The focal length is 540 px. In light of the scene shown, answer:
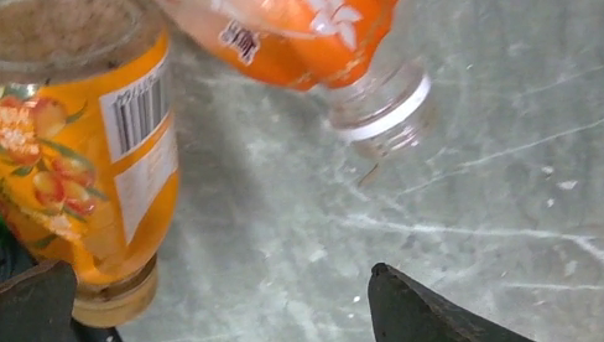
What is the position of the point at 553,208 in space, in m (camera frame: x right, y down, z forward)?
(0.106, 0.017, 0.239)

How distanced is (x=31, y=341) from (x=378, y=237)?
15.7 cm

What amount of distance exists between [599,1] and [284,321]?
0.181m

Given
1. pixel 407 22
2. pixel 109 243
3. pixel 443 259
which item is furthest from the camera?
pixel 443 259

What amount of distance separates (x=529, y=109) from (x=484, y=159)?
24 mm

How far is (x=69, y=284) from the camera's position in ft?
0.452

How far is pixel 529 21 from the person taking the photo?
19.6 cm

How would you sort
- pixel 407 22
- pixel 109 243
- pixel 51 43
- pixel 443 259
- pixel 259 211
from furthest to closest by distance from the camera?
1. pixel 443 259
2. pixel 259 211
3. pixel 407 22
4. pixel 109 243
5. pixel 51 43

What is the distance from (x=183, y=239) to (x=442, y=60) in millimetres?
125

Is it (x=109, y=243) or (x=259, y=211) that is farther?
(x=259, y=211)

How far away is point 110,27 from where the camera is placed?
0.137 metres

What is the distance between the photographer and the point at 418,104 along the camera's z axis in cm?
15.3

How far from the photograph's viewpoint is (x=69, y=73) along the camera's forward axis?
12.3cm

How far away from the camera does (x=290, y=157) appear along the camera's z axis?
0.213m

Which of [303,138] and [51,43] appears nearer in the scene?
[51,43]

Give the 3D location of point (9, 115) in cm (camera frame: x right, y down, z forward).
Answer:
(-7.0, -1.3, 12.2)

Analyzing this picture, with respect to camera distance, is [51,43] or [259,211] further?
[259,211]

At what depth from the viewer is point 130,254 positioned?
164 millimetres

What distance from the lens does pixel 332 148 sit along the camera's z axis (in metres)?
0.212

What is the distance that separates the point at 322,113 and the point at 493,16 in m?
0.066

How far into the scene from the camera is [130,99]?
5.29 inches

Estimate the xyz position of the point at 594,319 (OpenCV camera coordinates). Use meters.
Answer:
(0.145, 0.074, 0.278)

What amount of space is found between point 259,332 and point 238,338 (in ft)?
0.038
